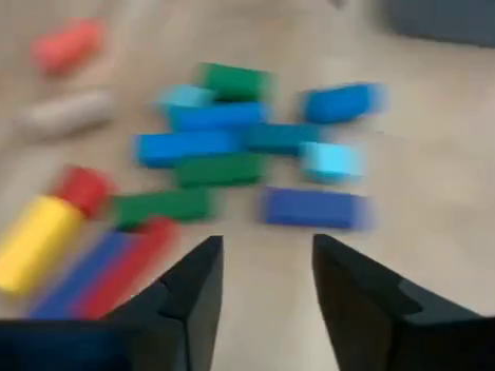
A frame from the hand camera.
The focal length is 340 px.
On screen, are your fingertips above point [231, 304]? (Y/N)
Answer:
Y.
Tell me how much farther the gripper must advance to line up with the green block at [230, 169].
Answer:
Close to 156 mm.
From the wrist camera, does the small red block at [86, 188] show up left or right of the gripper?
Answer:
Left, that's it.
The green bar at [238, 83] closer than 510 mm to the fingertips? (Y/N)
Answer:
Y.
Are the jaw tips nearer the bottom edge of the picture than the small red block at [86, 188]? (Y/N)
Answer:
Y.
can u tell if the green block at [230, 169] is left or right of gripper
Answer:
Should be left.
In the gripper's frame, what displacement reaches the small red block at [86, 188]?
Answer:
Move the gripper 114 mm to the left, 25 mm down and 127 mm forward.
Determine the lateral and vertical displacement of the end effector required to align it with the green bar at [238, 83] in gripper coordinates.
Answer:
The in-plane displacement from the gripper axis to the green bar at [238, 83] amounts to 8 mm to the left and 40 mm up.
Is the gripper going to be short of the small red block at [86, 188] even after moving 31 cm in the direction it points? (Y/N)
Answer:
N.
